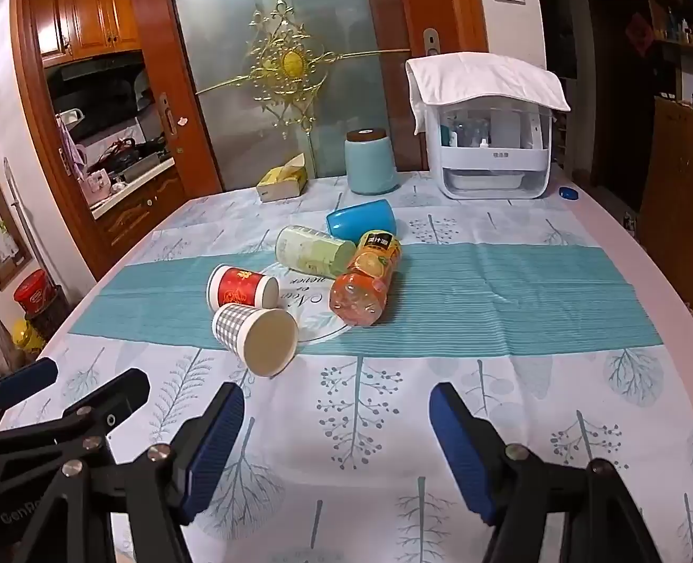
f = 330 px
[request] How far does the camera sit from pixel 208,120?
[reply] roughly 79.9 cm
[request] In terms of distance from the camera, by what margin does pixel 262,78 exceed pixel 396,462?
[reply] roughly 48.4 cm
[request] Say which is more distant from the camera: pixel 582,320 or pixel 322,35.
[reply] pixel 322,35
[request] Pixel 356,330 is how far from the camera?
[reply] roughly 37.3 cm
